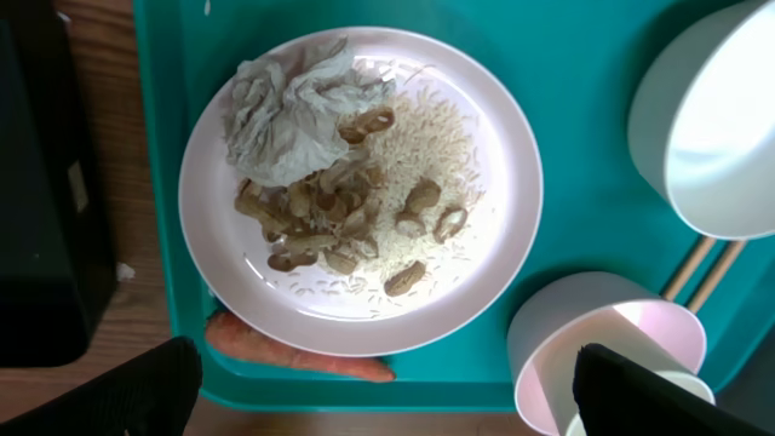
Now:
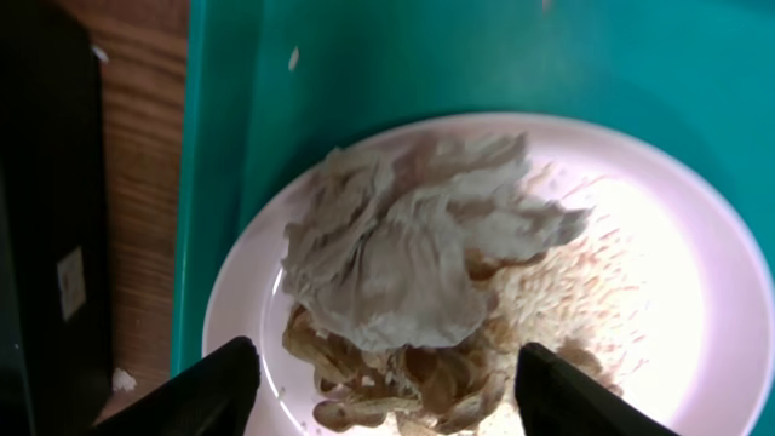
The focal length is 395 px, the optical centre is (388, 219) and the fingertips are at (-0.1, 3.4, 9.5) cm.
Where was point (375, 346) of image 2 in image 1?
[285, 176]
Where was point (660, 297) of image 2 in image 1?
[479, 144]
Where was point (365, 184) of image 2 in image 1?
[265, 82]
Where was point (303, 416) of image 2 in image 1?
[262, 268]
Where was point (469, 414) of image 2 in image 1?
[357, 224]
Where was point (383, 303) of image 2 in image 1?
[285, 148]
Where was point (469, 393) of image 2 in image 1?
[354, 209]
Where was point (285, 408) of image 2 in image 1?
[250, 265]
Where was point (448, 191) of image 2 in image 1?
[311, 76]
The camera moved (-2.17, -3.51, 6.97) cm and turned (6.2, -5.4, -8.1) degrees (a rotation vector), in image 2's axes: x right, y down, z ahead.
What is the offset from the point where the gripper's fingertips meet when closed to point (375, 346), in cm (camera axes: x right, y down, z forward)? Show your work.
Same point in image 1: (285, 176)
Lens distortion: small
Without the rotation = (285, 176) rotated by (-6.2, 5.4, 8.1) degrees = (328, 208)
Parallax in y = 208 - 346 = -138 px
Pixels from centre = 208 - 219 = -11 px
Depth = (focal length · move down - pixels from centre · move ahead) / parallax = (395 · (-3.51) - (-11) · 6.97) / (-138) = (-1386.45 - (-76.67)) / (-138) = -1309.78 / (-138) = 9.5 cm
Right of the camera = (x - centre x) · depth / focal length = (375 - 388) · 9.5 / 395 = -0.3 cm
Down from the camera = (y - centre y) · depth / focal length = (346 - 219) · 9.5 / 395 = 3.1 cm
Offset = (right, down, depth) - fingertips = (-0.3, 3.1, 9.5) - (-0.1, 3.4, 9.5) = (-0.2, -0.3, 0.0) cm
Would closing now pinch that exact spot? yes
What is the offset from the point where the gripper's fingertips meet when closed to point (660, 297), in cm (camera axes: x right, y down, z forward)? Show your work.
Same point in image 1: (479, 144)
Lens distortion: small
Without the rotation = (479, 144) rotated by (-6.2, 5.4, 8.1) degrees = (525, 202)
Parallax in x = 525 - 660 = -135 px
Pixels from centre = 525 - 388 = 137 px
Depth = (focal length · move right - pixels from centre · move ahead) / parallax = (395 · (-2.17) - 137 · 6.97) / (-135) = (-857.15 - 954.89) / (-135) = -1812.04 / (-135) = 13.4 cm
Right of the camera = (x - centre x) · depth / focal length = (660 - 388) · 13.4 / 395 = 9.2 cm
Down from the camera = (y - centre y) · depth / focal length = (297 - 219) · 13.4 / 395 = 2.6 cm
Offset = (right, down, depth) - fingertips = (9.2, 2.6, 13.4) - (-0.1, 3.4, 9.5) = (9.3, -0.8, 3.9) cm
Would closing now pinch that exact spot? no
